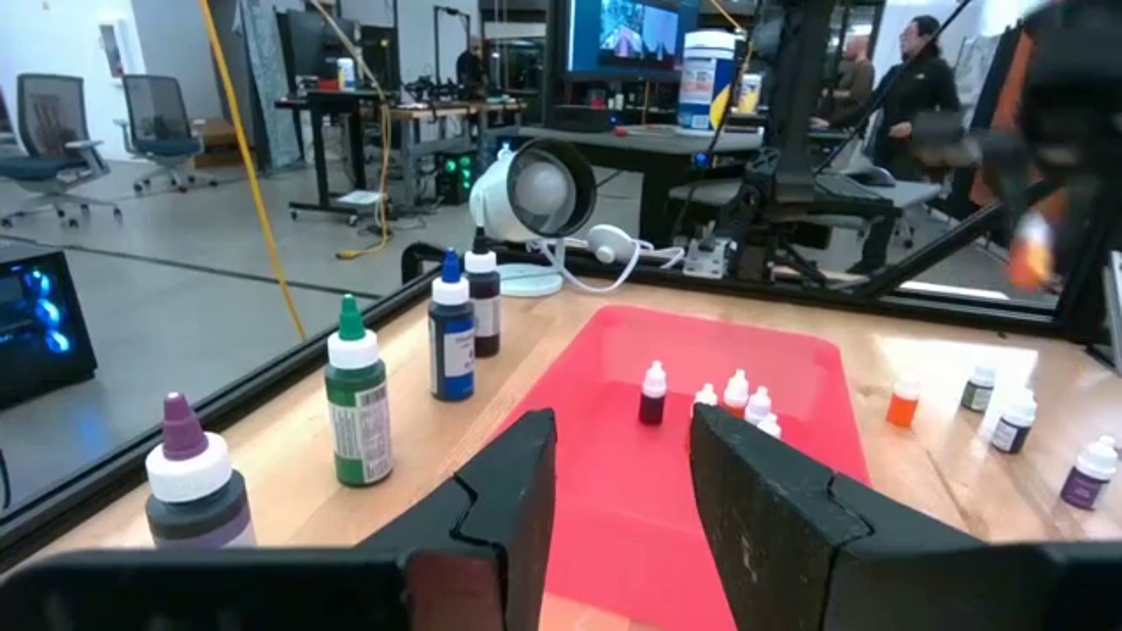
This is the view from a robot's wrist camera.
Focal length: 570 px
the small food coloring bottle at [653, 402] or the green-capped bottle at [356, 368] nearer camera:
the green-capped bottle
